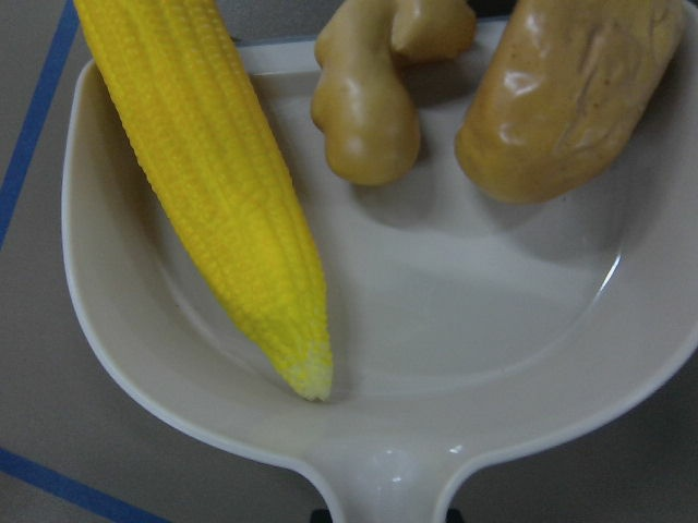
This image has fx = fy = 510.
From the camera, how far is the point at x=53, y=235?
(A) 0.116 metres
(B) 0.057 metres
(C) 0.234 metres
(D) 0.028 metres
C
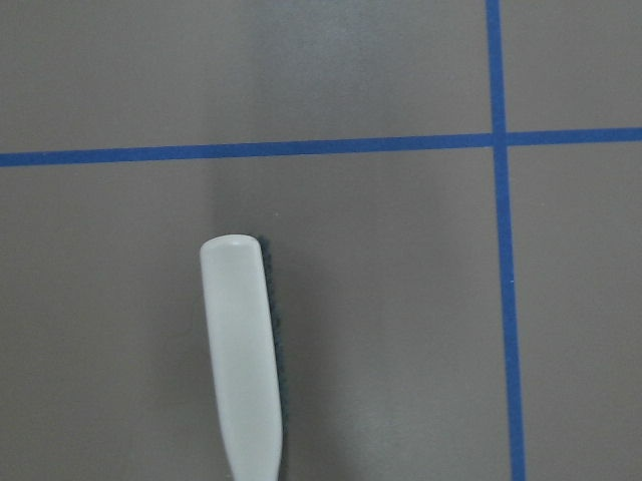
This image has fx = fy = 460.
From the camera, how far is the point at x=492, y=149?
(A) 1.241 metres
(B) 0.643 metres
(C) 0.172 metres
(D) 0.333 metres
D
